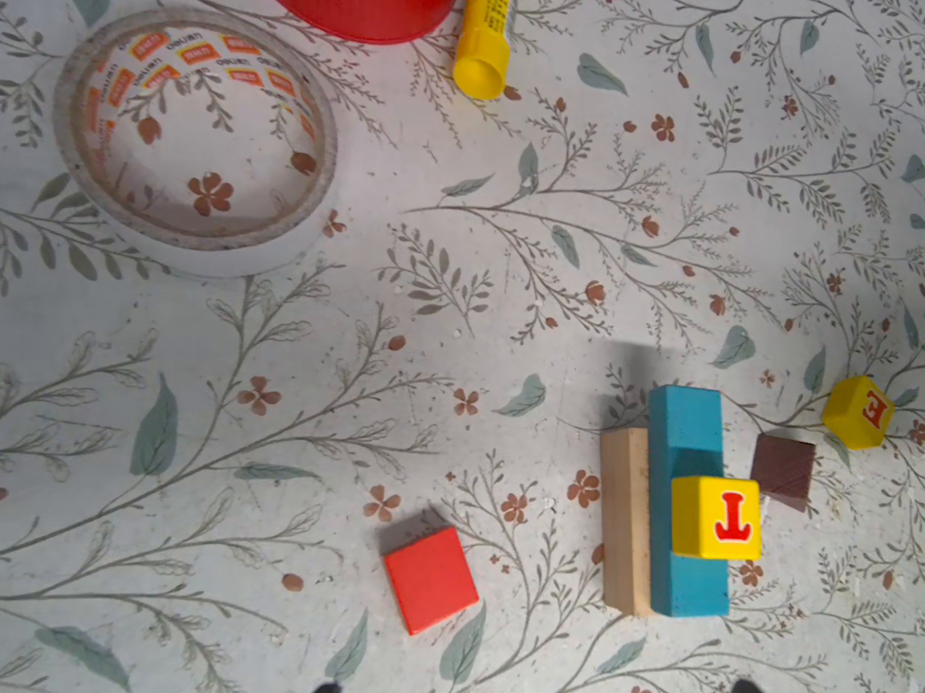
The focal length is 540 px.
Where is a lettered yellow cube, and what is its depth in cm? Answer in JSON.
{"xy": [718, 516], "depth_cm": 20.8}
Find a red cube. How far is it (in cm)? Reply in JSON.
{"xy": [429, 567], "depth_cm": 21.3}
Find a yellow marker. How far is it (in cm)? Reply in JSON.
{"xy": [482, 58], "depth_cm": 24.9}
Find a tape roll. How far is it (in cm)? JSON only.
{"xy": [193, 122], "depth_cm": 22.1}
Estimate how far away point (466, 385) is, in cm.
24.6
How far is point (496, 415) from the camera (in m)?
0.249
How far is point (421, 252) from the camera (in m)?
0.248
